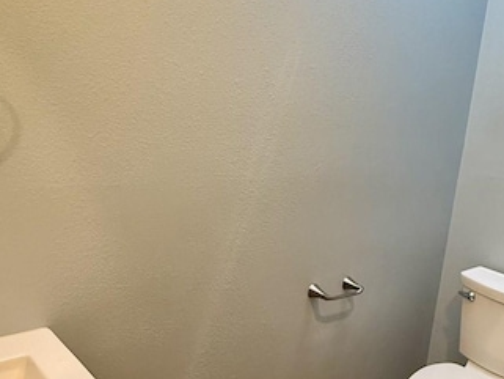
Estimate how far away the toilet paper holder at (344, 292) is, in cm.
194.7
